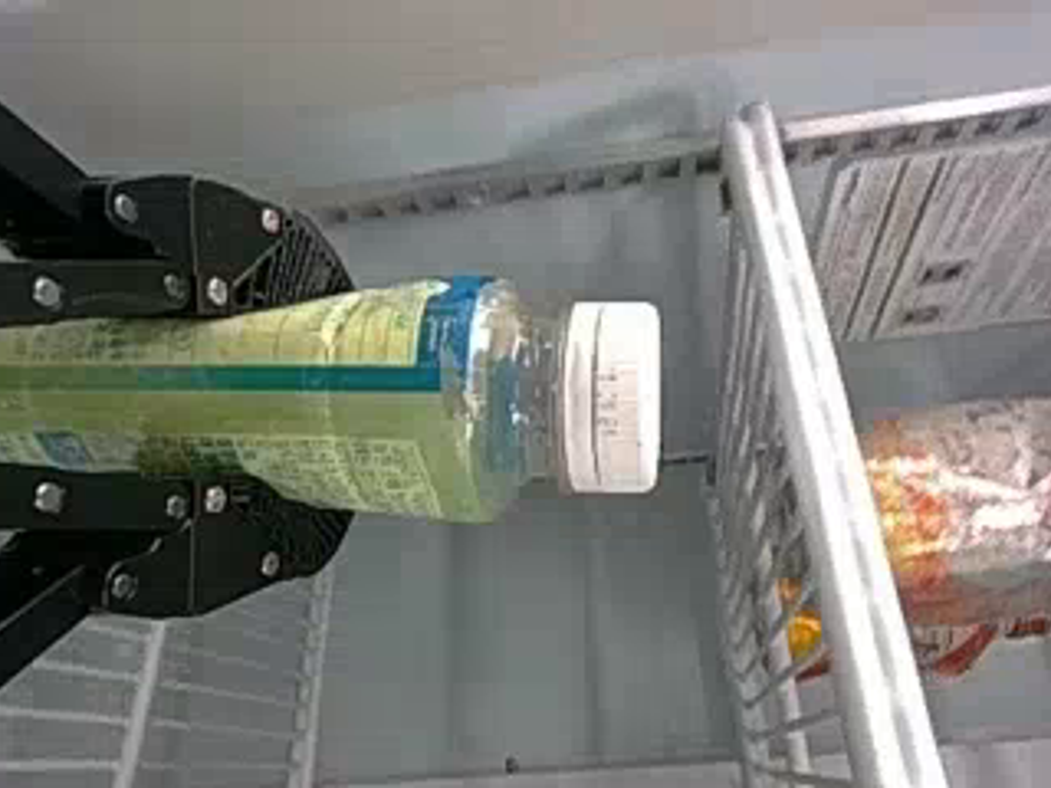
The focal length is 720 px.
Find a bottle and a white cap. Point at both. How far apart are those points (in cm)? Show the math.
Bottle: pixel (415, 395), depth ≈ 13.3 cm
White cap: pixel (612, 356), depth ≈ 13.9 cm
Offset across the image ≈ 3.8 cm
Depth offset = 13.9 - 13.3 = 0.6 cm
Straight-line distance = √(offset across the image² + depth offset²) = √(3.8² + 0.6²) = 3.8 cm
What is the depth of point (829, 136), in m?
0.250
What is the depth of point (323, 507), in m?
0.168
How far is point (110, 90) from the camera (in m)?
0.222
